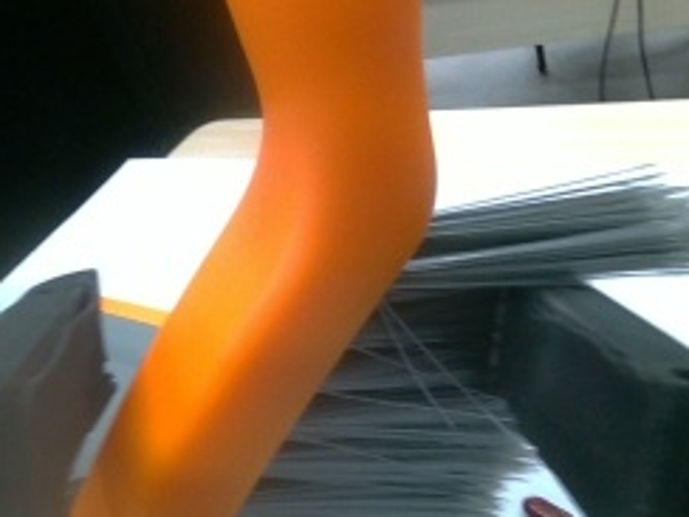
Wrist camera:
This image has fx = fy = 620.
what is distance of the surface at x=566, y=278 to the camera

4.0 in

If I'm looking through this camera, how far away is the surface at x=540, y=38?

53.9 in

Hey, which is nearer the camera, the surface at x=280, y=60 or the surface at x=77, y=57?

the surface at x=280, y=60

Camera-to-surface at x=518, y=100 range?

66.9 in

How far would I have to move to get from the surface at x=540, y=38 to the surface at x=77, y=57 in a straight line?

37.1 in

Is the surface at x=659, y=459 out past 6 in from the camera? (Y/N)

N

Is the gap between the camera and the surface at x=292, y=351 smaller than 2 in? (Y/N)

N

